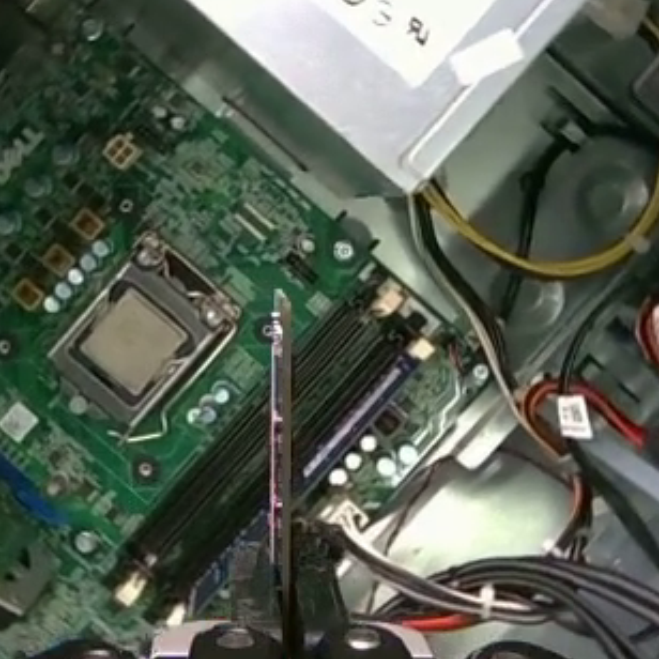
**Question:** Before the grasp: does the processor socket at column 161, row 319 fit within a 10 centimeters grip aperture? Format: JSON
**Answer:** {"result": true}

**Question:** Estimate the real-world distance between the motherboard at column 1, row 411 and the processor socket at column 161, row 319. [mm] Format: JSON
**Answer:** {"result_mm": 76}

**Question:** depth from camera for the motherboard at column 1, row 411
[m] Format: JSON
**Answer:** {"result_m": 0.342}

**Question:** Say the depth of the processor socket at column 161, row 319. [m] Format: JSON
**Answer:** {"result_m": 0.332}

